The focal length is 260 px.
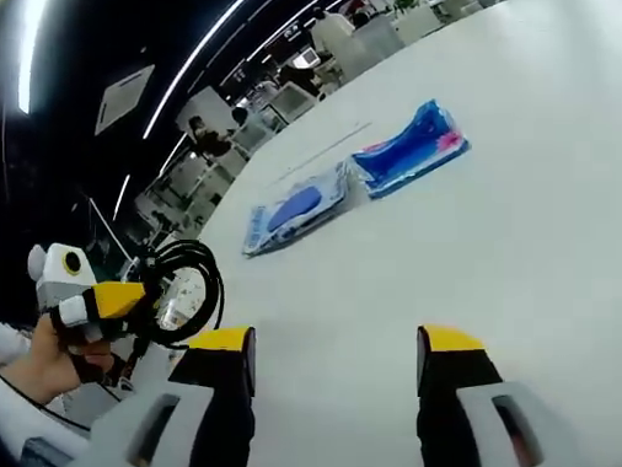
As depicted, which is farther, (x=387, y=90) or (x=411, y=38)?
(x=411, y=38)

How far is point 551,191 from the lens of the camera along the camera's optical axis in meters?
0.127

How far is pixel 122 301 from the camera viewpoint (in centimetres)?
14.6

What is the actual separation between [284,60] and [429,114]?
11.510ft

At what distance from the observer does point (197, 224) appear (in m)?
4.763

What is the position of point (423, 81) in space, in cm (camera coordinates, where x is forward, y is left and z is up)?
(41.9, -22.2, 30.3)

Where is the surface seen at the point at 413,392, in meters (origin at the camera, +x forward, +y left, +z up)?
(0.128, -0.060, -0.099)

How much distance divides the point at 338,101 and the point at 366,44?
90.7 centimetres

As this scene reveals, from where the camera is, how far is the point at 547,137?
147 millimetres

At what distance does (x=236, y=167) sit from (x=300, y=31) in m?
2.197

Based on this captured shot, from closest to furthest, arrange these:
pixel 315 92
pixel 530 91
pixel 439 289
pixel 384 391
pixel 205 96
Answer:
1. pixel 384 391
2. pixel 439 289
3. pixel 530 91
4. pixel 315 92
5. pixel 205 96

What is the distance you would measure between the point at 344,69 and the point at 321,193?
4.866 feet

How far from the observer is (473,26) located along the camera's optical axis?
451 millimetres

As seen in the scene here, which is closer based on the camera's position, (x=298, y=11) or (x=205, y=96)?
(x=298, y=11)

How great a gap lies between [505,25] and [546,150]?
0.536 meters

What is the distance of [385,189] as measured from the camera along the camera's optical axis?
10.89 inches

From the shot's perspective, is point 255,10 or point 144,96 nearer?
point 144,96

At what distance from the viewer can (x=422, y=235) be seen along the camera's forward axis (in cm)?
20.5

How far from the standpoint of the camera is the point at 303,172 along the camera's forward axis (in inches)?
20.75

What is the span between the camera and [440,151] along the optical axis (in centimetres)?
24.5

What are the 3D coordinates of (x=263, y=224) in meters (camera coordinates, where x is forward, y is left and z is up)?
(0.445, 0.082, 0.015)

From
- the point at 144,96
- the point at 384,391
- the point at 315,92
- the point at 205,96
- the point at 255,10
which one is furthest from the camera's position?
the point at 205,96

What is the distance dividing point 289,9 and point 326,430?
20.607 feet
